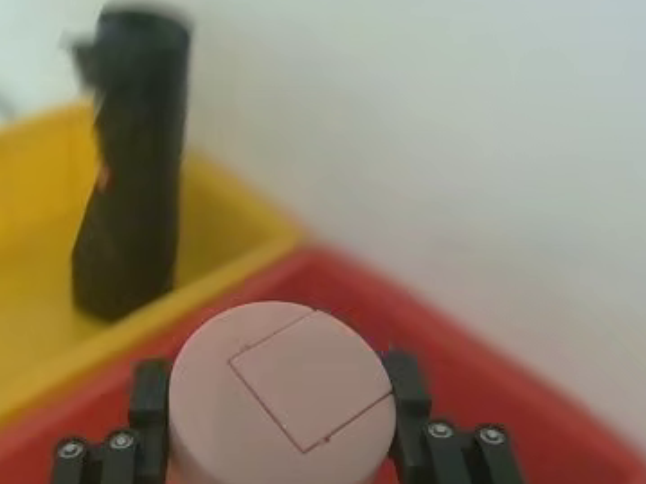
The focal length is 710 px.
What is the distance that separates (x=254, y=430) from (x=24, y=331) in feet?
0.805

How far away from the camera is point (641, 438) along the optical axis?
28.9 cm

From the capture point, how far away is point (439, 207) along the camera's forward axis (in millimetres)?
308

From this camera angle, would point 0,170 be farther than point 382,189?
Yes

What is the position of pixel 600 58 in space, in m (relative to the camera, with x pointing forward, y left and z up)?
(0.241, -0.089, 0.059)

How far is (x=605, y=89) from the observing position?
0.244m

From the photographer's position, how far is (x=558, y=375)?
302 millimetres

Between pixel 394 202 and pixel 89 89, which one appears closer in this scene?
pixel 89 89

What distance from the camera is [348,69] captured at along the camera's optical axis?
30.7 centimetres

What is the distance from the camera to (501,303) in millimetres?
308

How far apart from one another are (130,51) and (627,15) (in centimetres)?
17.6

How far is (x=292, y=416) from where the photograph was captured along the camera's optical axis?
0.158 meters

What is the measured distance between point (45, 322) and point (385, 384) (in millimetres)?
252

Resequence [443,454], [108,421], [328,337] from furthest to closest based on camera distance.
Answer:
[108,421], [328,337], [443,454]

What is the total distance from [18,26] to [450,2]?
1.115 ft

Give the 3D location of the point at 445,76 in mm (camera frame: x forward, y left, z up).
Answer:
(279, -46, 63)

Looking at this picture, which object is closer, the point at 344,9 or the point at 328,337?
the point at 328,337

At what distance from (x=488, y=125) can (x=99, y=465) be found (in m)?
0.194

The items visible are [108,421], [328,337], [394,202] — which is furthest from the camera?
[394,202]

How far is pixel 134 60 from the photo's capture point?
10.95 inches

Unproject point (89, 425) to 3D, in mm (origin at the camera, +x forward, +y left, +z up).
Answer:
(254, 87, -68)

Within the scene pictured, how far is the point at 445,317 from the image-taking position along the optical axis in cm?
32.2

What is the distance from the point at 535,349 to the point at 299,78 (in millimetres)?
157
